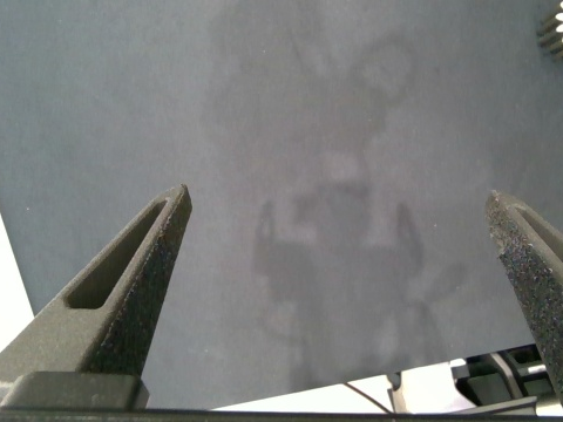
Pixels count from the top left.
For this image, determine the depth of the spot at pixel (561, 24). 24.7 centimeters.
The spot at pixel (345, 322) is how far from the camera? 31.2 centimeters.
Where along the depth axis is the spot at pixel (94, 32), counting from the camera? 31.2 centimeters.
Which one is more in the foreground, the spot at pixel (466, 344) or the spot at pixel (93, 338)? The spot at pixel (93, 338).
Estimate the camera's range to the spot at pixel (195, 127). 31.0 centimeters.
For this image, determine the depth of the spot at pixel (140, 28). 30.8 centimeters.
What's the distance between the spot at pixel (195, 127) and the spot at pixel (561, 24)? 27.5 centimeters.
